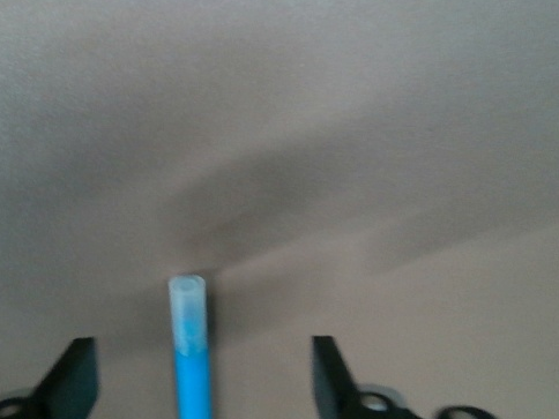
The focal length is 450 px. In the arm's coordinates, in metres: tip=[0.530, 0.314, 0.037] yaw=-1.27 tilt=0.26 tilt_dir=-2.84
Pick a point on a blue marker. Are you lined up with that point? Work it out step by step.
Blue marker: at (186, 287)
Where the gripper would land: (208, 289)
Error right in the image ≈ -0.010 m
Error up in the image ≈ 0.002 m
Image right, in the arm's axes = (cos(yaw), sin(yaw)) = (cos(-1.27), sin(-1.27)) = (0.296, -0.955)
Image up, in the arm's axes = (-sin(yaw), cos(yaw)) = (0.955, 0.296)
Move = error right * image right + error up * image up = -0.010 * (0.296, -0.955) + 0.002 * (0.955, 0.296) = (-0.001, 0.010) m
New position = tip + move = (0.530, 0.314) + (-0.001, 0.010) = (0.529, 0.324) m
Distance to move = sqrt((-0.001)^2 + 0.010^2) = 0.010 m
Lined up (within 0.02 m)? 0.010 < 0.02, so yes
